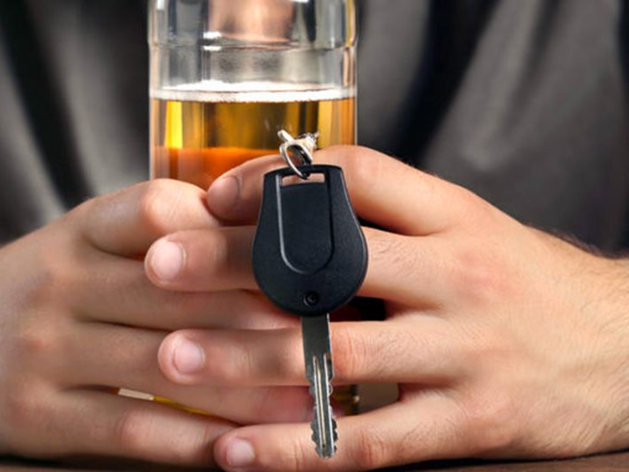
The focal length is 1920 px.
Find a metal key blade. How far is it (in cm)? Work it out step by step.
Position in the image: (321, 382)
Opposite edges: (315, 317), (326, 456)
Size in the image = √((326 − 315)² + (456 − 317)²) = 139 px
Real size ≈ 4.1 cm
Depth = focal length × real size ÷ size in the image = 1920 × 4.1 ÷ 139 = 56.6 cm
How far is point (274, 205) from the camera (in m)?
0.557
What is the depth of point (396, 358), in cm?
58.3
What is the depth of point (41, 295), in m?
0.616
